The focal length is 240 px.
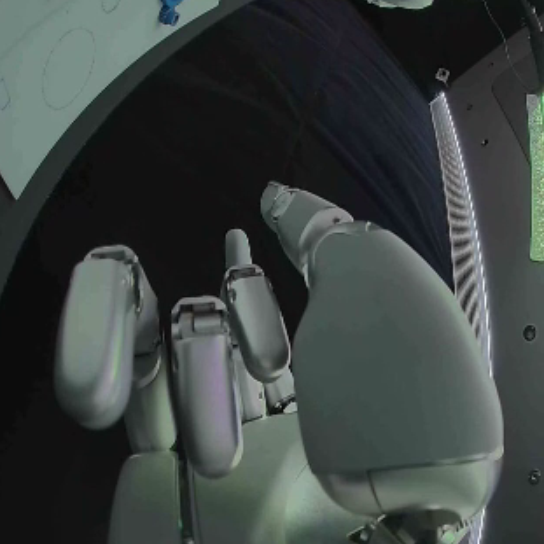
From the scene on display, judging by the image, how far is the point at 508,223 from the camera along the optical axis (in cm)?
111.8

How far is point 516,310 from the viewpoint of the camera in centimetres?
92.7

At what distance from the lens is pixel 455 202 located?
1.515 m

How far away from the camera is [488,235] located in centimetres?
125.0

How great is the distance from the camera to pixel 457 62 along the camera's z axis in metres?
1.890

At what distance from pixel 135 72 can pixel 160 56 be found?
58 mm

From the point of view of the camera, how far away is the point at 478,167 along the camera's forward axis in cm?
148.1

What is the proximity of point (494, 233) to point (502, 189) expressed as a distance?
1.073ft

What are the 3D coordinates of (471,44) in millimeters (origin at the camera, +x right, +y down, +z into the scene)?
(2236, -2195, 1626)

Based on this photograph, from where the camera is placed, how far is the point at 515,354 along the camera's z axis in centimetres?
86.7

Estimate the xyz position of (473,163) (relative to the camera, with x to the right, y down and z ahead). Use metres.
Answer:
(1.779, -0.806, 1.546)

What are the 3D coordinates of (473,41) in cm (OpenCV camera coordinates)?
(223.5, -221.1, 158.4)

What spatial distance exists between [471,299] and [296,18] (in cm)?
185.6

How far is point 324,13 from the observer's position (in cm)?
141.9

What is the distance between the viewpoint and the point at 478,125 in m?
1.567

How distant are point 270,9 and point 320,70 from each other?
1.441ft

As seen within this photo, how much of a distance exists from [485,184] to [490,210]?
0.242 metres

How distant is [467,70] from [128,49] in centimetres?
349.3
